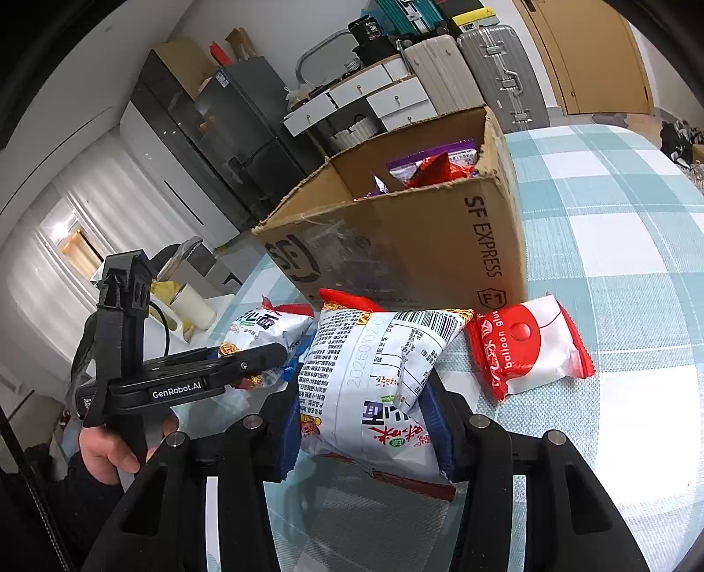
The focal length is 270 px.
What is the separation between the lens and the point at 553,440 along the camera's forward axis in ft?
0.205

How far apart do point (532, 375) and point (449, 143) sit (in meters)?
0.231

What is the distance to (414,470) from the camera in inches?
3.39

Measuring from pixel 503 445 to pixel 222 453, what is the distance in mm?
81

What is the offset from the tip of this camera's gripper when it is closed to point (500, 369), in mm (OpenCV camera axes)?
(74, 0, 6)

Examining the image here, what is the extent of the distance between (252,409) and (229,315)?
0.236 metres

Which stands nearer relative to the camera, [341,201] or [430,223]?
[430,223]

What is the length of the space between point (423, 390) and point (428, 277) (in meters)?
0.091

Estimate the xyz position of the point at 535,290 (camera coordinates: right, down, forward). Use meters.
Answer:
(0.131, -0.011, 0.179)

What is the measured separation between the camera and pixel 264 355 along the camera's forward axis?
191mm

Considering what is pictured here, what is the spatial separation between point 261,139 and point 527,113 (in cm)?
210.3

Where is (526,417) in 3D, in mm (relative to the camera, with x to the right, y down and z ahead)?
(95, 67, 130)

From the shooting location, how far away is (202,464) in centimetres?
6.2

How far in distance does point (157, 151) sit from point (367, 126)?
9.521 feet

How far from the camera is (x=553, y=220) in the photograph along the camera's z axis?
20.9 cm

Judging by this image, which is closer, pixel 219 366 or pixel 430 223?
pixel 430 223

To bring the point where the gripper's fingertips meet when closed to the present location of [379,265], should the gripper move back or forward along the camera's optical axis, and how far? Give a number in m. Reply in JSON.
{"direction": "forward", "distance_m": 0.056}

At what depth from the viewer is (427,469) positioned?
84mm

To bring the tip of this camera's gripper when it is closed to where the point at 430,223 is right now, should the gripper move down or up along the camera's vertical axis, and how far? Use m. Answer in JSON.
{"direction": "up", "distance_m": 0.080}

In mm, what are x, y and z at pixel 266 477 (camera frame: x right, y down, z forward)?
(-29, 51, 64)

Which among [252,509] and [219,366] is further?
[219,366]

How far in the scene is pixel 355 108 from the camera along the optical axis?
161.9cm

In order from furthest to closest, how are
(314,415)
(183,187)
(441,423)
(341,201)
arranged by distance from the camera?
(183,187) > (341,201) > (314,415) > (441,423)

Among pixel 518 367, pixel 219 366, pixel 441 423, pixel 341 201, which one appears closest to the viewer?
pixel 441 423

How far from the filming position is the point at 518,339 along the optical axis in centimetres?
13.8

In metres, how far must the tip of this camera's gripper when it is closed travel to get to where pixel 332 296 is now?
0.047

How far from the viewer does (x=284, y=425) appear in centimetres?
7.9
